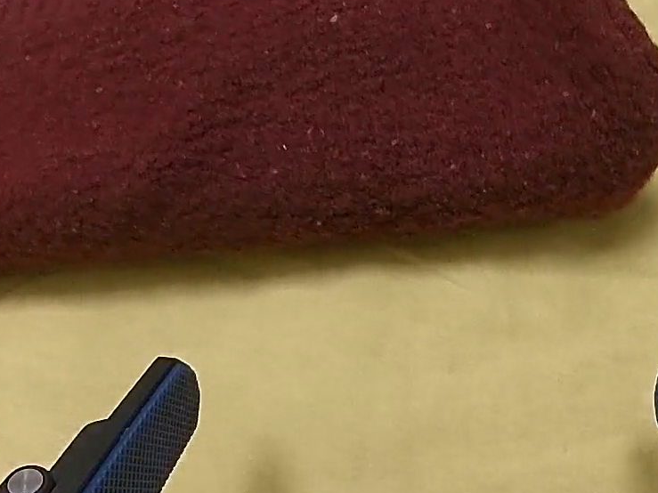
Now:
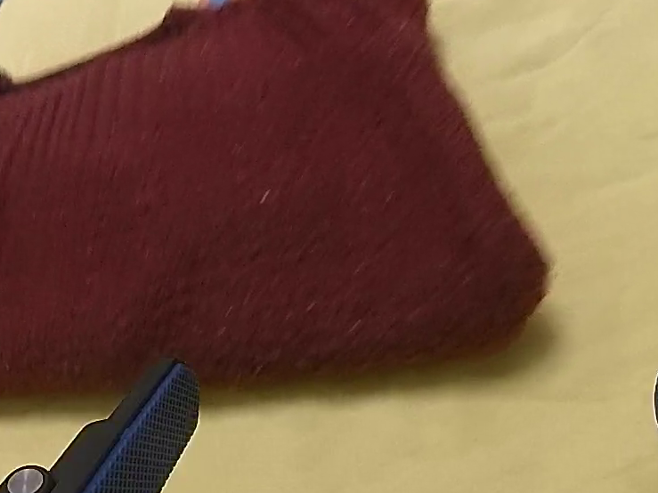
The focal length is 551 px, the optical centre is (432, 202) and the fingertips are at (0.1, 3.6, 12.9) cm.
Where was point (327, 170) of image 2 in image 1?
out of view
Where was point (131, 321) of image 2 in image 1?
[151, 163]
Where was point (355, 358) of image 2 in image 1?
[448, 208]
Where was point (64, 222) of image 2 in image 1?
[69, 59]
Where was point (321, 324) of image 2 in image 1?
[408, 163]
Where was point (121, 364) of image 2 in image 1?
[133, 218]
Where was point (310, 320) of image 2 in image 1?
[393, 159]
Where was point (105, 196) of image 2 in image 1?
[124, 28]
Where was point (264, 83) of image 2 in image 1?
out of view
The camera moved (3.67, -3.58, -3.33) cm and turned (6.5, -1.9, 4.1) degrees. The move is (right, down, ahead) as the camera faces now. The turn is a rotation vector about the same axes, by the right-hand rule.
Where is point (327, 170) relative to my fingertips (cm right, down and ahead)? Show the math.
In image 1: out of view, so can't triangulate
Depth: about 21.8 cm
Right of the camera = (x - centre x) * depth / focal length = (327 - 432) * 21.8 / 551 = -4.2 cm
Down from the camera = (y - centre y) * depth / focal length = (170 - 202) * 21.8 / 551 = -1.3 cm
Offset = (right, down, depth) - fingertips = (-4.2, -1.3, 21.8) - (0.1, 3.6, 12.9) = (-4.3, -4.9, 8.9) cm
Between the fingers? no
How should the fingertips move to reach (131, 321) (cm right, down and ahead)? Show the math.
In image 1: (151, 163)
Lens distortion: too large to triangulate
Depth: about 19.3 cm
Right of the camera: about -12.0 cm
Down from the camera: about 4.8 cm
Offset = (right, down, depth) - fingertips = (-12.0, 4.8, 19.3) - (0.1, 3.6, 12.9) = (-12.1, 1.2, 6.4) cm
Between the fingers? no
